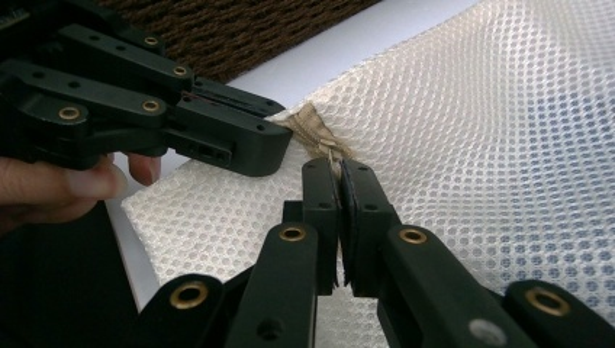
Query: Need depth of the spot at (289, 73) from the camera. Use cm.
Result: 26.7 cm
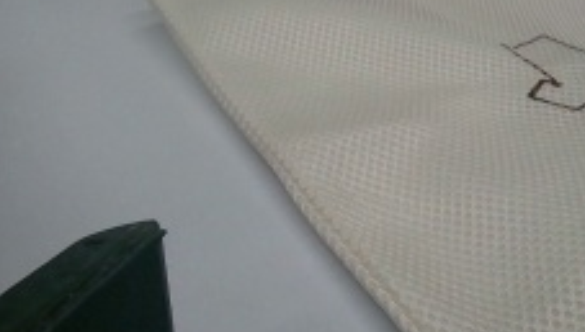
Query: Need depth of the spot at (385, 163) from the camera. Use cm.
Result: 23.4 cm
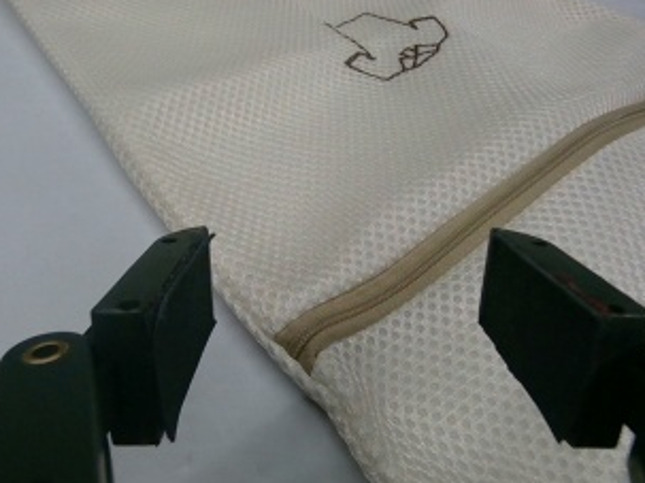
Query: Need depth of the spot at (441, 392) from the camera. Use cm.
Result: 11.9 cm
